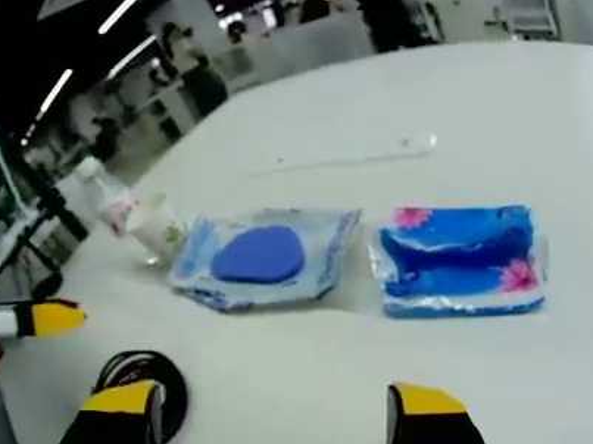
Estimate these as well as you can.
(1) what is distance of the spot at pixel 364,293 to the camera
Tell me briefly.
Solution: Approximately 9.7 inches.
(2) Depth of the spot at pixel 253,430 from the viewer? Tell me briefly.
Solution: Looks like 7.3 inches.
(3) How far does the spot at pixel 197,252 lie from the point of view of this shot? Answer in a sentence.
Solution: It's about 14.0 inches away.
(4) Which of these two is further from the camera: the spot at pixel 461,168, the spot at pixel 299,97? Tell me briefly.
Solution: The spot at pixel 299,97.
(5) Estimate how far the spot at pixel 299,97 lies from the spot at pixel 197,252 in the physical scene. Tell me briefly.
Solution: Just about 20.7 inches.
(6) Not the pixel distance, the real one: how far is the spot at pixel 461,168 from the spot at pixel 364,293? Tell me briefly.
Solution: Approximately 7.4 inches.
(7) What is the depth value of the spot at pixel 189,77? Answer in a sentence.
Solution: The camera is 126.6 inches from the spot at pixel 189,77.
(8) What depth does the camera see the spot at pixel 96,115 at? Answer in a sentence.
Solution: The depth is 152.9 inches.
